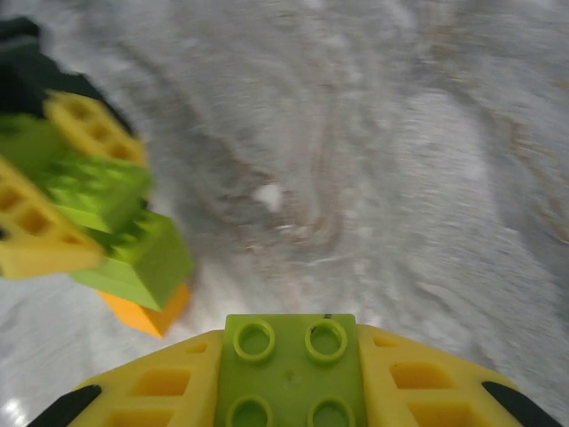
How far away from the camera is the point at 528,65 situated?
21.3cm

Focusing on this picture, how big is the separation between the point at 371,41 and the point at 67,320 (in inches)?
12.00

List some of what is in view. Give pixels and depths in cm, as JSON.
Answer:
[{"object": "loose green lego brick", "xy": [289, 366], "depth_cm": 7.6}, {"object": "green block", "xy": [133, 258], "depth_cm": 15.0}]

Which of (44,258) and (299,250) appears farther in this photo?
(299,250)

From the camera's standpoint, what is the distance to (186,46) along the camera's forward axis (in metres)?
0.314

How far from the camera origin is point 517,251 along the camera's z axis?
7.18 inches

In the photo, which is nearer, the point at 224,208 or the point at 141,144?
the point at 141,144

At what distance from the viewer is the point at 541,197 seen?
7.36 inches

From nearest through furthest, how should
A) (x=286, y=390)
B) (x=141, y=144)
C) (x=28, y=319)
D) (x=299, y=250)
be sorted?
(x=286, y=390) → (x=141, y=144) → (x=299, y=250) → (x=28, y=319)

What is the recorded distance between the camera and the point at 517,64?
0.707ft

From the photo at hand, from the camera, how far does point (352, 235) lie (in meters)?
0.212

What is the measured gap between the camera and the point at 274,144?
0.251 meters

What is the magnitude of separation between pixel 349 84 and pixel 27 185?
0.203 meters

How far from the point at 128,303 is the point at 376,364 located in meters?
0.162

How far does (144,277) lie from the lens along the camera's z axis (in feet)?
0.518

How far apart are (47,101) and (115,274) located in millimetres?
81

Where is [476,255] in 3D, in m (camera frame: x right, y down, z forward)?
(0.104, 0.023, 0.188)

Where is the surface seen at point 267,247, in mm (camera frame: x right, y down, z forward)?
(-12, 22, 226)
